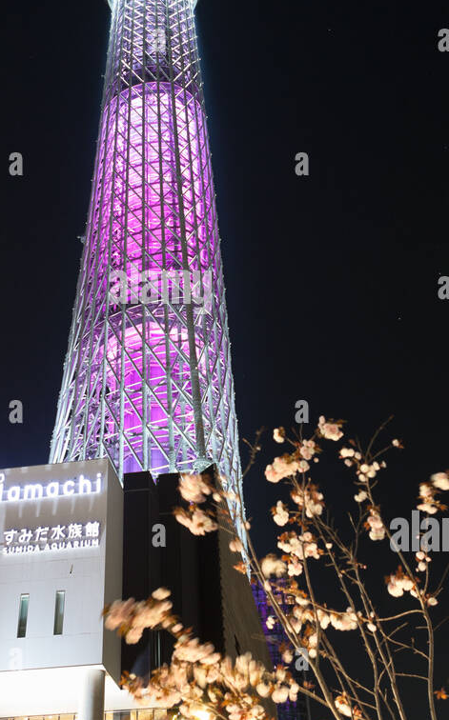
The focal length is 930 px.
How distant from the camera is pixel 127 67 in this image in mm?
74288

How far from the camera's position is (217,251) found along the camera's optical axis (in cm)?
6861

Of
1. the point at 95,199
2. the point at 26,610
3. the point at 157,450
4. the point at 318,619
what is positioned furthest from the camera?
the point at 95,199

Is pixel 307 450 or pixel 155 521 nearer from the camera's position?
pixel 307 450

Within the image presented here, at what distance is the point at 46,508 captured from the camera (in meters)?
36.8

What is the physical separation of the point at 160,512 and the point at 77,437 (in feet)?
49.7

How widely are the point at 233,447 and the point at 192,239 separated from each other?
15.4 metres

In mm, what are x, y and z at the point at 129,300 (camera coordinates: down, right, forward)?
(-3959, -6324, 61182)

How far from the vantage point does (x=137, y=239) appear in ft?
212

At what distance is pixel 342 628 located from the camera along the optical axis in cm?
1326

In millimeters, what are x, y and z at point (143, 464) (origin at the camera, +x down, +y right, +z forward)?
(5879, -4603, 52562)

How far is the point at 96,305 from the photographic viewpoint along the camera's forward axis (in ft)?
204

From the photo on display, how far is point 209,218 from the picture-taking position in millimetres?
68561

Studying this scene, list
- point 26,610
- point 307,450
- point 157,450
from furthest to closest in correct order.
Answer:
1. point 157,450
2. point 26,610
3. point 307,450

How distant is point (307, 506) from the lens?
12.7 meters

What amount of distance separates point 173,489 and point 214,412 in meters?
15.6

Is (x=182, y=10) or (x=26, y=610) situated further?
(x=182, y=10)

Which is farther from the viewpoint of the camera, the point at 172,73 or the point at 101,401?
the point at 172,73

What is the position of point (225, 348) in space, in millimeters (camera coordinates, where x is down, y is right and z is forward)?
(-858, 30, 65162)

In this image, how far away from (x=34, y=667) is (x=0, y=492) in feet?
24.0

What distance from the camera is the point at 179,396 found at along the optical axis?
188ft

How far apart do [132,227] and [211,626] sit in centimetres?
3371

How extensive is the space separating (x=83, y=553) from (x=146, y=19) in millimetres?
55113
